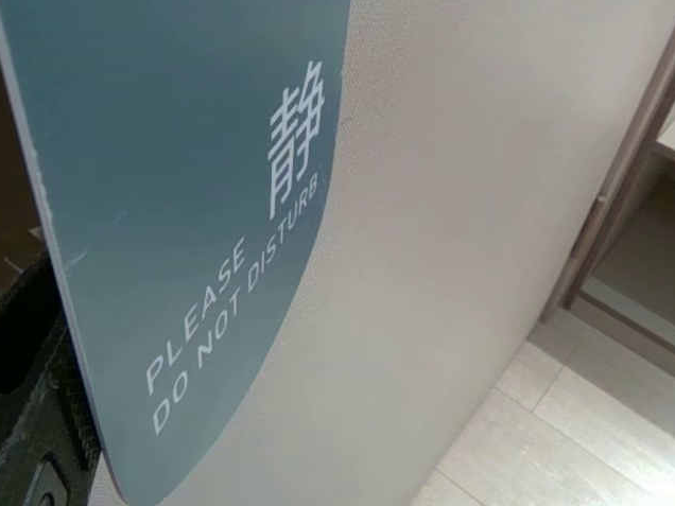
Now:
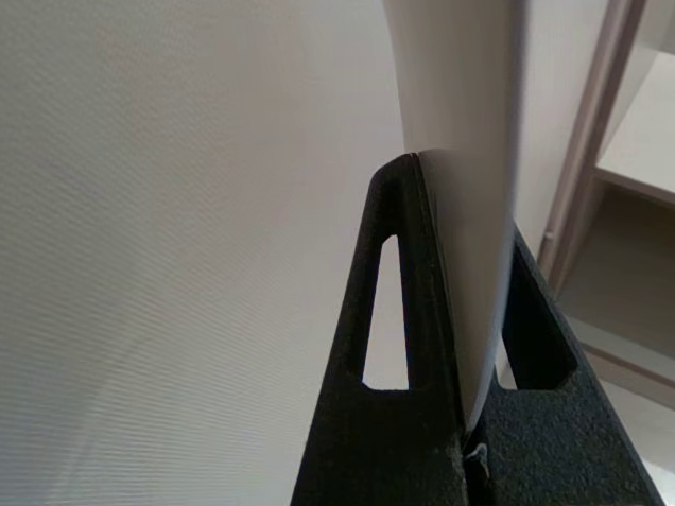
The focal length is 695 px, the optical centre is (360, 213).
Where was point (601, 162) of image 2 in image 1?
[661, 138]
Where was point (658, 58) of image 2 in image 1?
out of view
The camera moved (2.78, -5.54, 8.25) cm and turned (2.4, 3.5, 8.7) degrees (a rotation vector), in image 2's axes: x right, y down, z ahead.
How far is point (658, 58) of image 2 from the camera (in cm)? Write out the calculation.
Same point in image 1: out of view, so can't triangulate
Depth ≈ 119.6 cm
